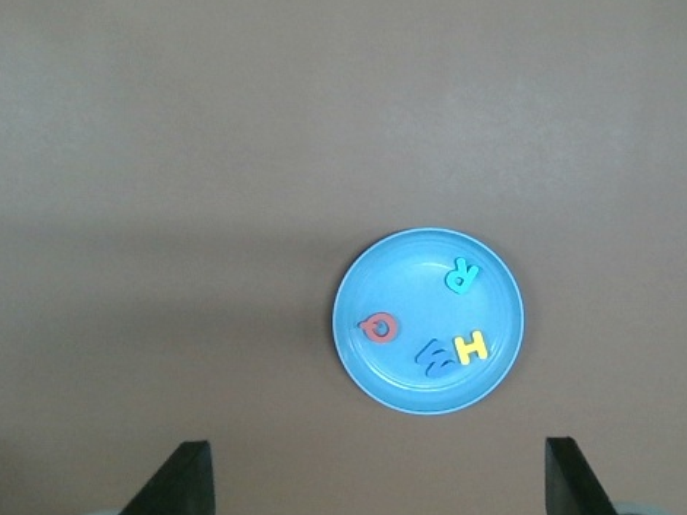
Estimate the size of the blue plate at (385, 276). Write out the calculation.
Physical size: about 19.8 cm
Edge pixels: (333, 321), (524, 321)
Size in the image = 524 - 333 = 191 px
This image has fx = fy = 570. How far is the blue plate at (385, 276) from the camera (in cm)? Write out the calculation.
Distance = focal length * physical size / size in the image = 570 * 19.8 / 191 = 59.1 cm
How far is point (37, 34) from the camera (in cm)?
56.2
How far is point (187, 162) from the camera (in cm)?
58.0
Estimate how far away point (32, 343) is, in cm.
59.2
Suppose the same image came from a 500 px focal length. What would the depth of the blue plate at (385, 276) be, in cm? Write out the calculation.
Distance = focal length * physical size / size in the image = 500 * 19.8 / 191 = 51.8 cm
